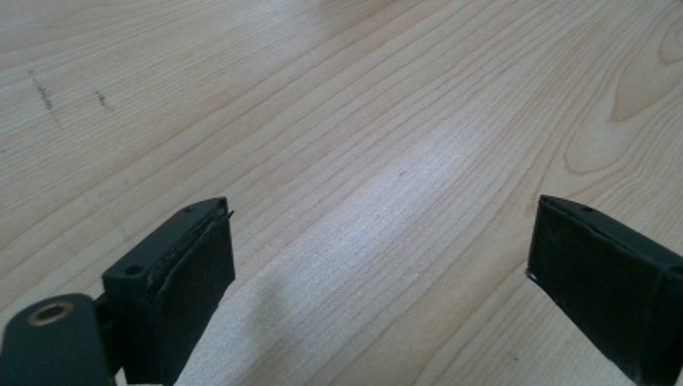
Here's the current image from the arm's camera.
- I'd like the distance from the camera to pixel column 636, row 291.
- about 6.5 cm
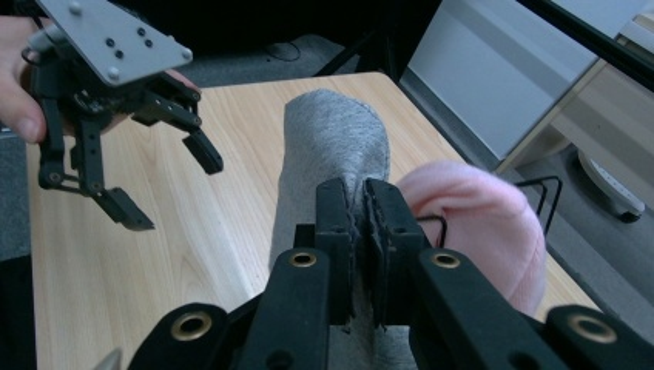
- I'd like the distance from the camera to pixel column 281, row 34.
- about 164.6 cm
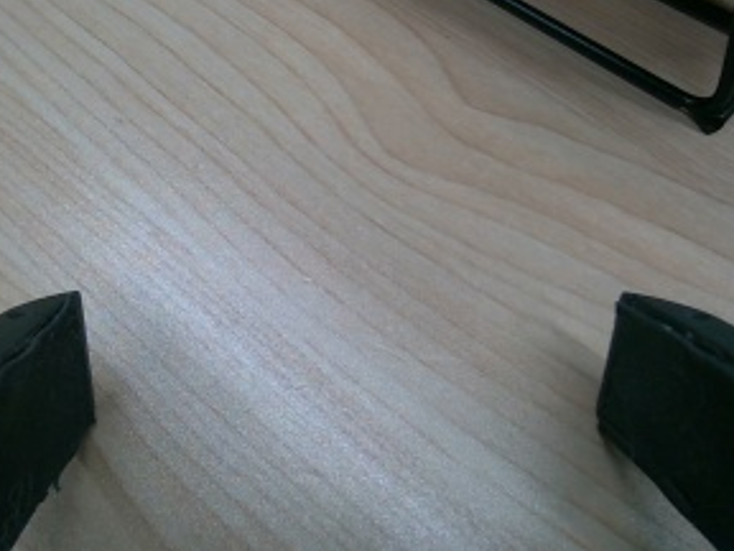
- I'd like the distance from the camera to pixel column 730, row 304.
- about 11.7 cm
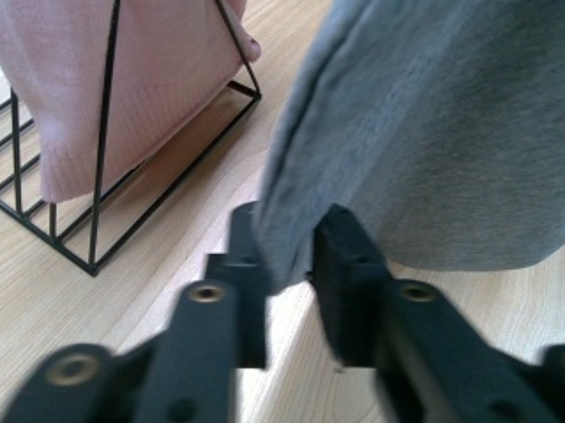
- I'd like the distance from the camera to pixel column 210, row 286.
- about 7.3 cm
